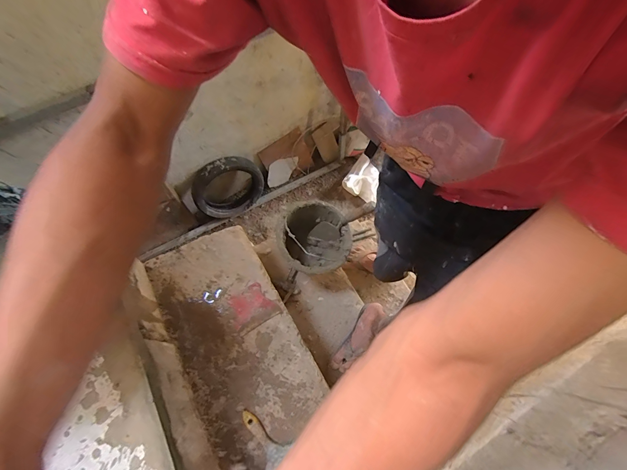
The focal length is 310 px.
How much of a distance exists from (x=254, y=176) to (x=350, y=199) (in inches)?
29.78

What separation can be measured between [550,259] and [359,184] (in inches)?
88.81

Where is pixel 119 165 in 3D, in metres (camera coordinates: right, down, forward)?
(-0.156, -0.056, 0.246)

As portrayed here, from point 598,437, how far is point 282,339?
2.216ft

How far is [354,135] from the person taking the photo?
2.16 m

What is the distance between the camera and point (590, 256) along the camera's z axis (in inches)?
5.79

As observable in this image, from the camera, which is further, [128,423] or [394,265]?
[394,265]

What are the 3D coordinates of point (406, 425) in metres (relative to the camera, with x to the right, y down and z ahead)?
(0.064, 0.132, 0.212)

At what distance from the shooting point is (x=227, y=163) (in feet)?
6.35

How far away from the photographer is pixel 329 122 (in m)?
2.15

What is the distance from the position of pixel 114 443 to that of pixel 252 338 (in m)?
0.35

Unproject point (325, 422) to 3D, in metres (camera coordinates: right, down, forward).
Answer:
(0.010, 0.154, 0.251)

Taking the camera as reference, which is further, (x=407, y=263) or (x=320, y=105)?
(x=320, y=105)

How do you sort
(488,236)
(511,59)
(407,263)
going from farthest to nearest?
(407,263), (488,236), (511,59)

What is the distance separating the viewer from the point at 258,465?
68.9 cm

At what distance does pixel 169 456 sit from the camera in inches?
19.90

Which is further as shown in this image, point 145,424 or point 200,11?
point 145,424

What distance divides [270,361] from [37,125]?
1.20 metres

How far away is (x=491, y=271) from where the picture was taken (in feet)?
0.60

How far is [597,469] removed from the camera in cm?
53.7

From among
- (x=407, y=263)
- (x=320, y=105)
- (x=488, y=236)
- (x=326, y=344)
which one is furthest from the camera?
(x=320, y=105)

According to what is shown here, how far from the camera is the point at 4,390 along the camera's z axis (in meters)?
0.17

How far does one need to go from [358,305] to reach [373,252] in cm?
37.8
